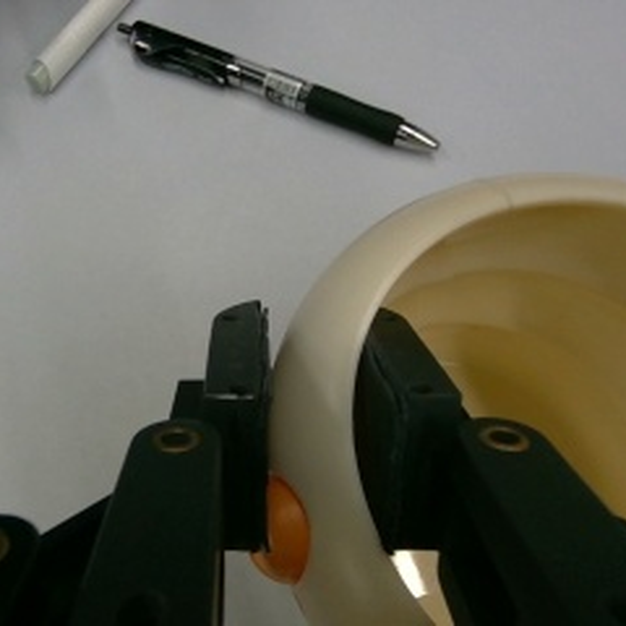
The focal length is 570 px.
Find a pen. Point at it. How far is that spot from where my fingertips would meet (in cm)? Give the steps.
Where the fingertips would meet: at (299, 345), depth ~ 11.2 cm
Pen: at (173, 53), depth ~ 23.7 cm
Ahead = object depth - fingertip depth = 23.7 - 11.2 = 12.5 cm
Right of the fingertips ~ -4.3 cm
Down from the fingertips ~ -11.5 cm
Straight-line distance = sqrt(ahead**2 + right**2 + down**2) = sqrt(12.5**2 + (-4.3)**2 + (-11.5)**2) = 17.5 cm
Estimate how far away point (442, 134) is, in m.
0.22
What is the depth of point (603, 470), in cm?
14.4
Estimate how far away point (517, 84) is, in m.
0.23
